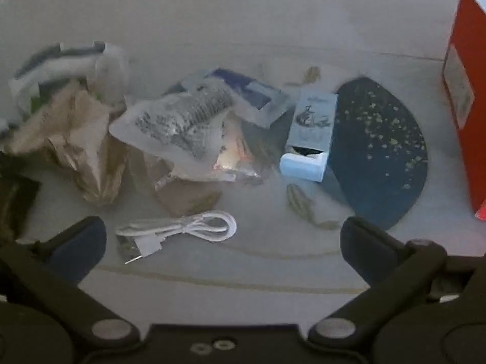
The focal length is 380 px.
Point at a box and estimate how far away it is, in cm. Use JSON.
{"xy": [305, 159], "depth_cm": 24.8}
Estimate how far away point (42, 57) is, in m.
0.30
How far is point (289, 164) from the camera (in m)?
0.25
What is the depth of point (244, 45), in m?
0.43
